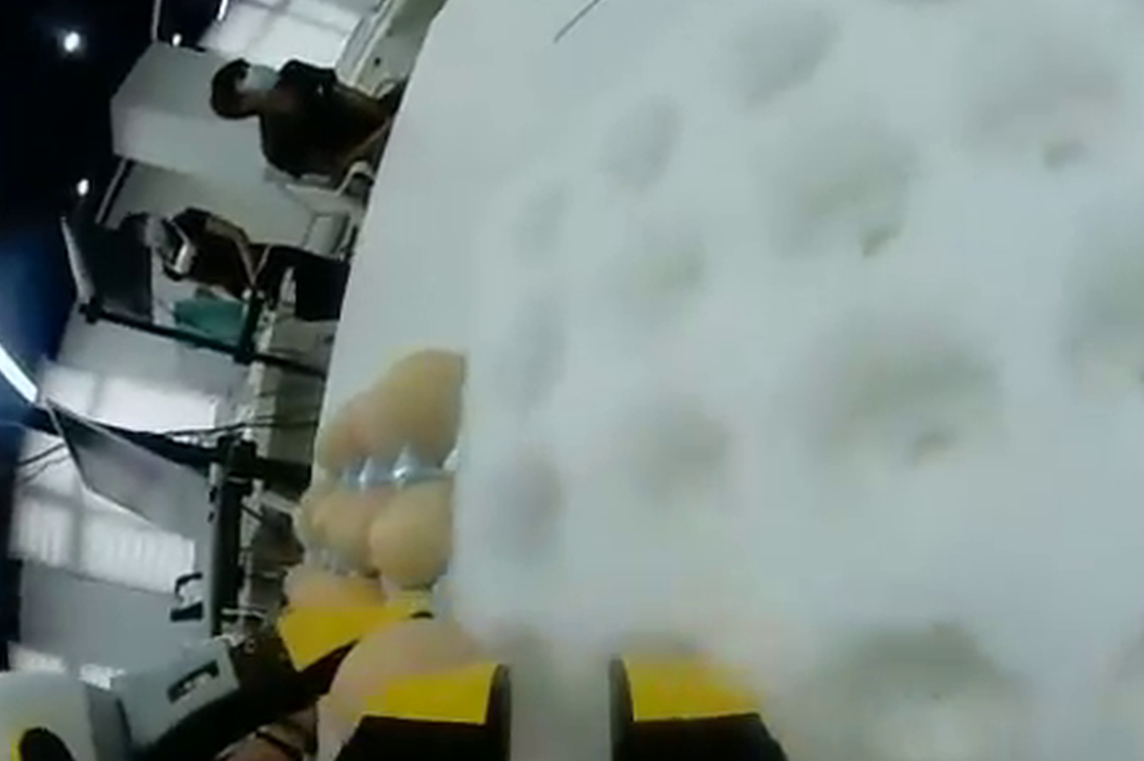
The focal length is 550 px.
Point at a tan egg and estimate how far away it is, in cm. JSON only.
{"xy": [412, 529], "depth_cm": 19.6}
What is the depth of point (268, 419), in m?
1.86
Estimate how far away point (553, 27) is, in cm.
32.9
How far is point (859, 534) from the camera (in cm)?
8.1
